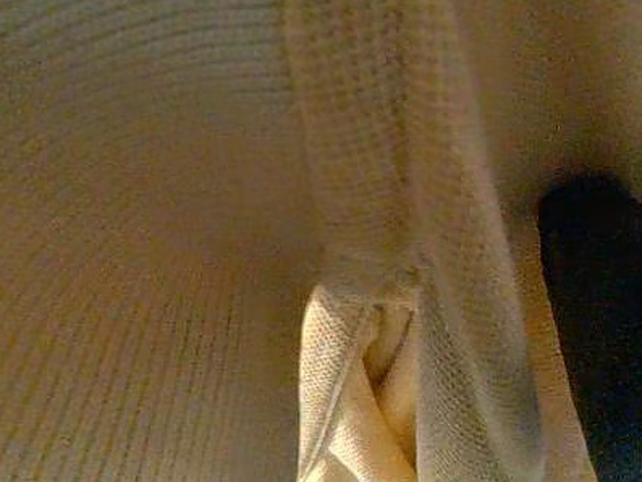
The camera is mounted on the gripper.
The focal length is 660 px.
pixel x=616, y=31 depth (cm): 7
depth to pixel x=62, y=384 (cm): 7
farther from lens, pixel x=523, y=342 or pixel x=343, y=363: pixel x=343, y=363
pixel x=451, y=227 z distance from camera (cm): 7
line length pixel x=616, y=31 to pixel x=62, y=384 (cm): 7
